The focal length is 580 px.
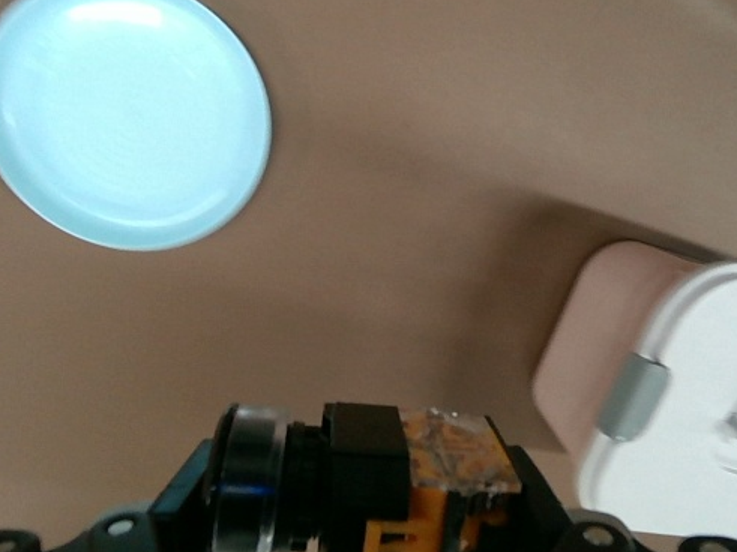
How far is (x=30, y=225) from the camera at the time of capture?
0.431 metres

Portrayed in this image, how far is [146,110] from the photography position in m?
0.413

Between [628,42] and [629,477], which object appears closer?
[629,477]

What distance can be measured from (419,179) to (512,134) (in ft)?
0.292

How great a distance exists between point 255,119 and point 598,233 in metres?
0.328

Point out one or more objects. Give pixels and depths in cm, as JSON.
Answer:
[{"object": "orange switch", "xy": [433, 476], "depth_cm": 12.2}]

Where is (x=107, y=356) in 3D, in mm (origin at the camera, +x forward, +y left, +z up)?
(479, 209, -64)

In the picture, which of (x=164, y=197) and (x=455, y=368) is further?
(x=455, y=368)

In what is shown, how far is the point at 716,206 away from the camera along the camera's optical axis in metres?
0.558

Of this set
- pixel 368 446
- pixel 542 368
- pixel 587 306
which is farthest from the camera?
pixel 542 368

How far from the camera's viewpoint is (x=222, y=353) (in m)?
0.500

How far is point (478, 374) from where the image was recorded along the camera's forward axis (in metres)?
0.566

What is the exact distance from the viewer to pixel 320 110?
445 mm

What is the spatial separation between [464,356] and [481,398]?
54mm

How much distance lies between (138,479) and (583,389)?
394mm

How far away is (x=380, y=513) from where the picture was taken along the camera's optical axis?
0.117m

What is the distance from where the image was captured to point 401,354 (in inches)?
21.24

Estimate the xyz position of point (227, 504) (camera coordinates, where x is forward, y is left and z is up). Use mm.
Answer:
(118, 28, -46)
